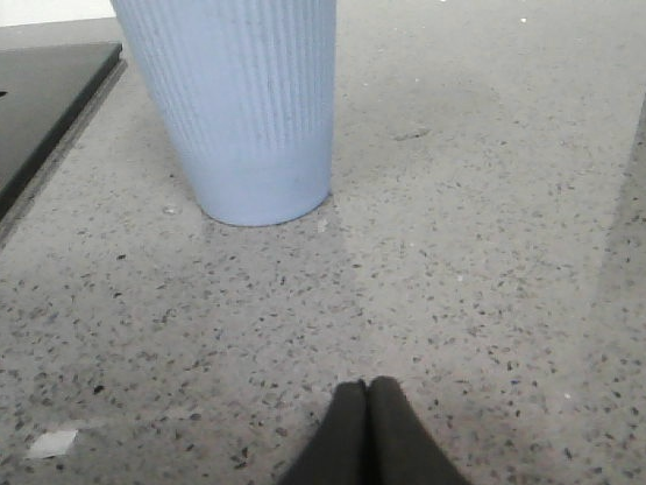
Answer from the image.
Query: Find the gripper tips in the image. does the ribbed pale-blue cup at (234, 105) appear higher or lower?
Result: Higher
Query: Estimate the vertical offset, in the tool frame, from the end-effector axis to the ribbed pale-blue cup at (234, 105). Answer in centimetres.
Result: 5.5 centimetres up
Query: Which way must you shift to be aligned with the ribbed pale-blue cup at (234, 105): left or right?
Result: Left
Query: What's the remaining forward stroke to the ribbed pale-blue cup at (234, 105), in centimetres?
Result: 9.8 centimetres
